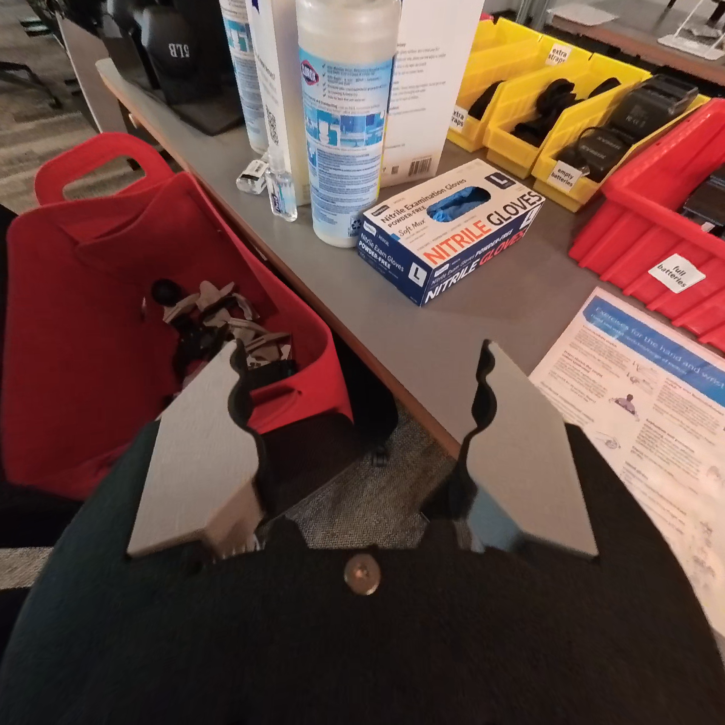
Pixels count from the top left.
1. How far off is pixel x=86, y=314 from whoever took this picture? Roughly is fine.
46 centimetres
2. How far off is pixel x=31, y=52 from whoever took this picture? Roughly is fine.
233 centimetres
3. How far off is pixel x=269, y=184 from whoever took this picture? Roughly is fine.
39 centimetres
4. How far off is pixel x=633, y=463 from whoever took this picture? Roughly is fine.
28 centimetres
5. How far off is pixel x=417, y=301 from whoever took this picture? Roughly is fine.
36 centimetres
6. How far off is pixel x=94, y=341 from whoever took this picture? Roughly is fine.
45 centimetres
